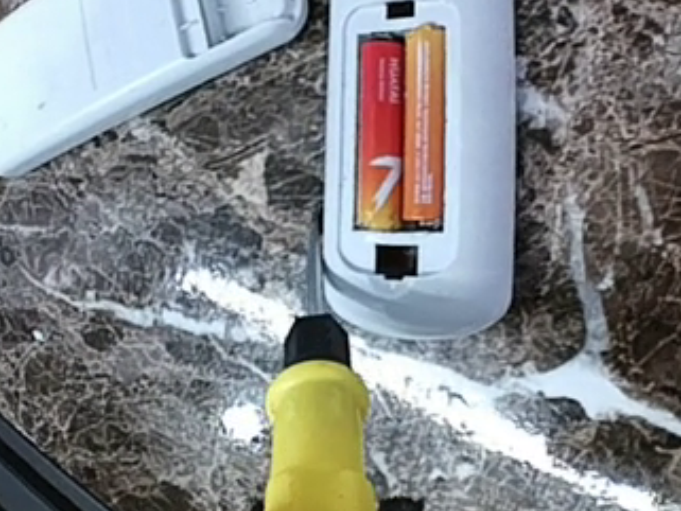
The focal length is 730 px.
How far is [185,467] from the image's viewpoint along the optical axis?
21.6cm

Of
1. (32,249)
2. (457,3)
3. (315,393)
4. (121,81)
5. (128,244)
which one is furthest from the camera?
(32,249)

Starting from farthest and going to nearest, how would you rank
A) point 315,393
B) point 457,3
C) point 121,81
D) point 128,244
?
point 128,244 → point 121,81 → point 457,3 → point 315,393

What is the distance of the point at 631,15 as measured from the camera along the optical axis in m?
0.152

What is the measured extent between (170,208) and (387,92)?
8.6cm

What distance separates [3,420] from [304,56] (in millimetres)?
183

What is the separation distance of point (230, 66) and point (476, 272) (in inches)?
3.60

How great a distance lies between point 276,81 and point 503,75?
6.8cm

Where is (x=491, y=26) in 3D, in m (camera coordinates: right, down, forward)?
(0.034, -0.050, 0.152)

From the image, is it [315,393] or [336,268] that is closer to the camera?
[315,393]

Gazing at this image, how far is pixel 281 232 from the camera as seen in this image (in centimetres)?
19.7

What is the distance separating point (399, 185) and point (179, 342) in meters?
0.093

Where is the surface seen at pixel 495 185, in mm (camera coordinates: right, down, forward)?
(33, -15, 152)

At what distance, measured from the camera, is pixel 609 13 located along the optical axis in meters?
0.154

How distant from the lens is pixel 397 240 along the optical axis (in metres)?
0.159

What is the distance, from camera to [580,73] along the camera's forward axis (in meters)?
0.159

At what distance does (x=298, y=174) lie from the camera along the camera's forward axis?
0.635ft

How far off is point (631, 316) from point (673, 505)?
0.047 meters

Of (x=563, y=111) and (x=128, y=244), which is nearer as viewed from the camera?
(x=563, y=111)

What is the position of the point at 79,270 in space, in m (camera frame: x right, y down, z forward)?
(-0.087, 0.006, 0.233)

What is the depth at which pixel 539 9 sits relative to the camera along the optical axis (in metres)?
0.162

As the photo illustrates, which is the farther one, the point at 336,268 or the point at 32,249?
the point at 32,249

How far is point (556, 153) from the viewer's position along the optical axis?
0.162 meters
